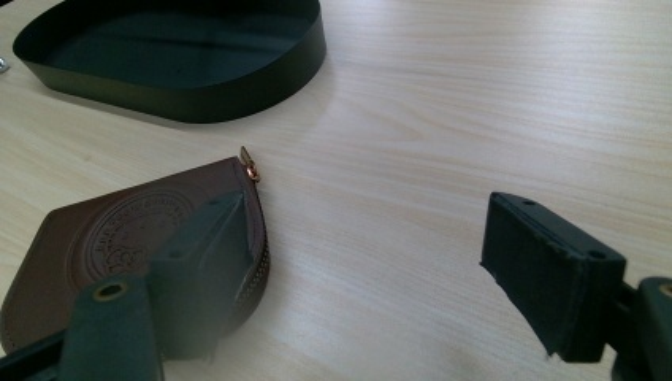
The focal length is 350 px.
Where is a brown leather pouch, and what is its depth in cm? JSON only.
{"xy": [99, 237], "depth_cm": 15.3}
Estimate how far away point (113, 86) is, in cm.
24.5
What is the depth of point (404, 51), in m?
0.26
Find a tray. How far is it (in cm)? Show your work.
Position in the image: (198, 61)
Endpoints: (22, 61), (322, 61)
Span in pixels = 322 − 22 = 300 px
Real span ≈ 24.5 cm
Depth = focal length × real span / span in pixels = 350 × 24.5 / 300 = 28.6 cm
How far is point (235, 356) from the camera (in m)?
0.14
